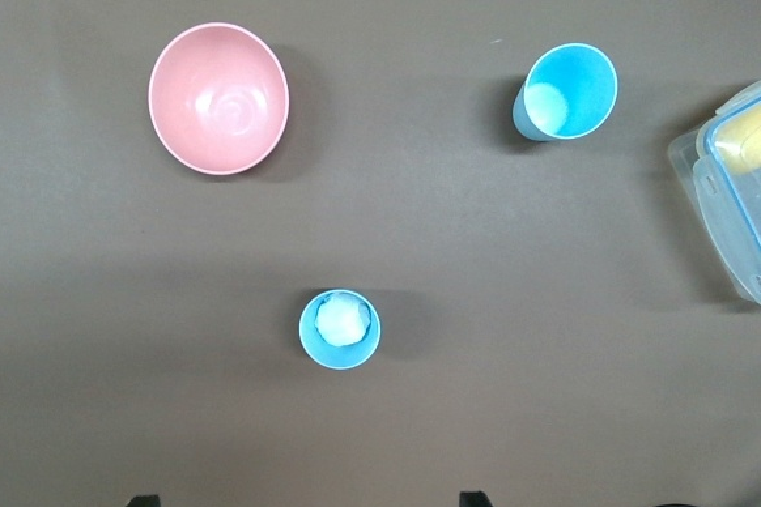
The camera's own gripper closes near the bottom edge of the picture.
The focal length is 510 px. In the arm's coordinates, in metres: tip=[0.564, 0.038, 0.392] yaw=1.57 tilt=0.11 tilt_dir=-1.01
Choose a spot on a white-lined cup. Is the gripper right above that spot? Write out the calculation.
White-lined cup: pixel (341, 328)
Where the gripper would land: (366, 310)
Offset right in the picture: about -0.026 m
Offset up in the picture: about -0.019 m
Picture right, in the arm's axes = (cos(yaw), sin(yaw)) = (cos(1.57), sin(1.57)) = (0.001, 1.000)
Picture up, in the arm's axes = (-sin(yaw), cos(yaw)) = (-1.000, 0.001)
Move = offset right * picture right + offset up * picture up = -0.026 * (0.001, 1.000) + (-0.019) * (-1.000, 0.001) = (0.019, -0.026) m
New position = tip + move = (0.564, 0.038) + (0.019, -0.026) = (0.583, 0.012) m
Distance to move = sqrt(0.019^2 + (-0.026)^2) = 0.032 m
Lined up (within 0.02 m)? 0.032 >= 0.02, so no
